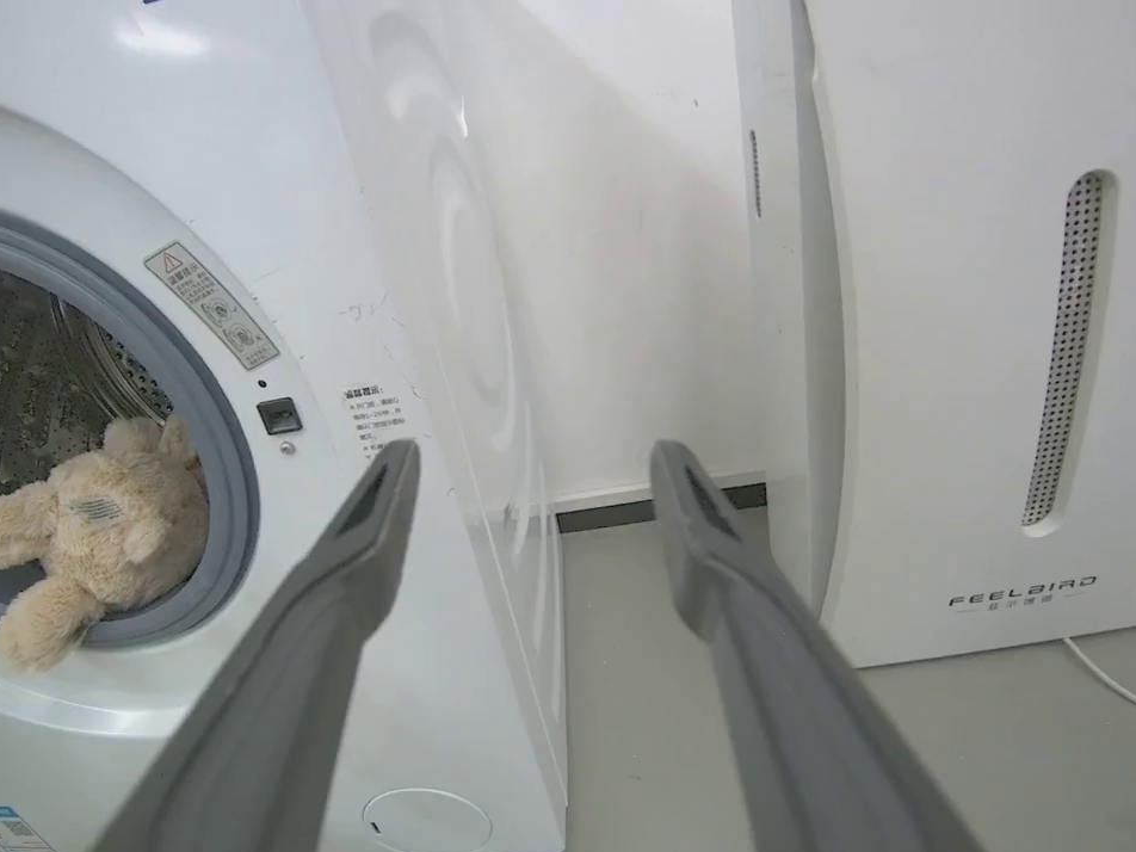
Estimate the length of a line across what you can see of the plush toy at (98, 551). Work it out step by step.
Physical span ~ 12.8 cm
Edges: (52, 469), (130, 607)
Span in the image = sqrt((130 - 52)**2 + (607 - 469)**2) = 159 px
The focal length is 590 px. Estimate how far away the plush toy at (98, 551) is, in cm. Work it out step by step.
Depth = focal length * physical span / span in the image = 590 * 12.8 / 159 = 47.5 cm
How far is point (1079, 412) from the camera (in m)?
0.478
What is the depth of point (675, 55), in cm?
70.6
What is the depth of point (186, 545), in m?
0.471
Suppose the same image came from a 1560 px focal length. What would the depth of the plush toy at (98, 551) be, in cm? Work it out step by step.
Depth = focal length * physical span / span in the image = 1560 * 12.8 / 159 = 125.6 cm
